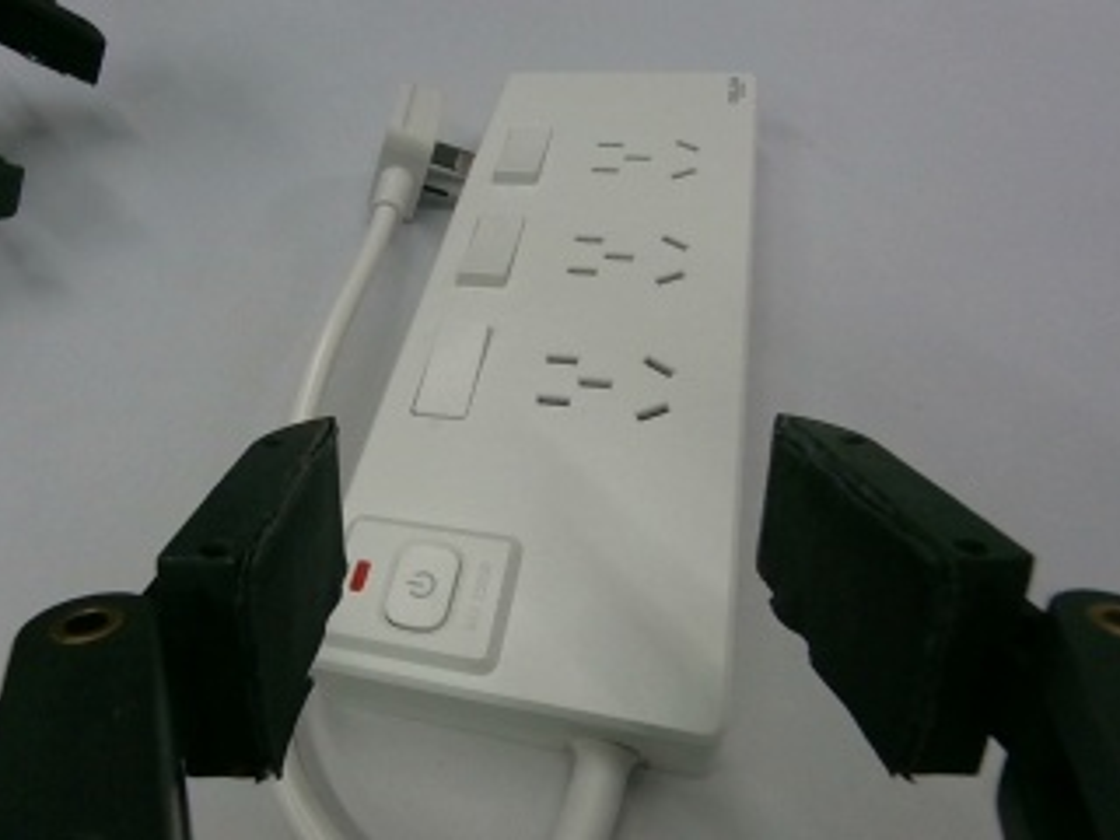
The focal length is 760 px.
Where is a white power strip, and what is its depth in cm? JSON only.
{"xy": [533, 621], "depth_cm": 15.0}
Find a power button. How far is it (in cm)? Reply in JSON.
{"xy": [421, 589], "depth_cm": 15.3}
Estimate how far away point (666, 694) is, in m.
0.139
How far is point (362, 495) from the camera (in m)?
0.172
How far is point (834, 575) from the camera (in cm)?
8.4
